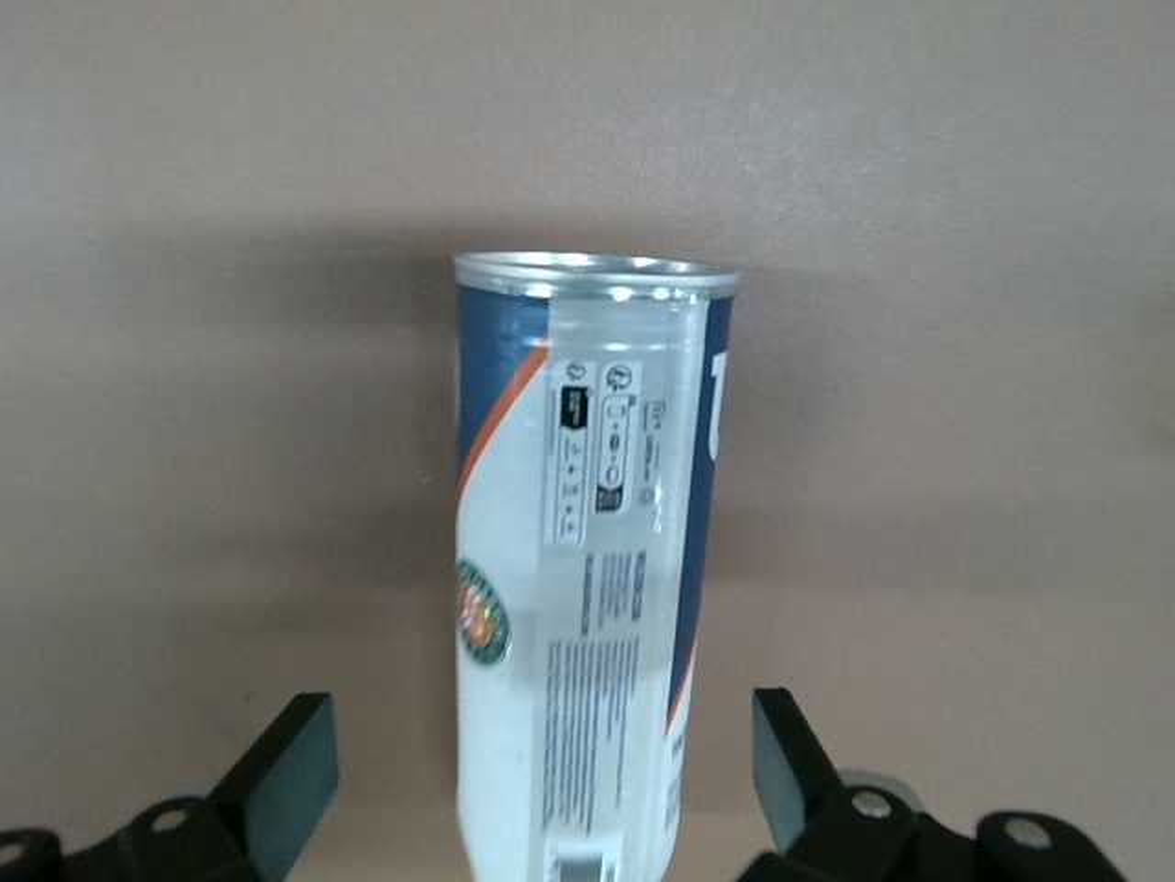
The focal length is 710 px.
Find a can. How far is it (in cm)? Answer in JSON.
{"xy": [590, 353], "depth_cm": 15.4}
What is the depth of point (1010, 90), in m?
0.194
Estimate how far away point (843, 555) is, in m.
0.240
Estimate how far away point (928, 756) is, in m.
0.265
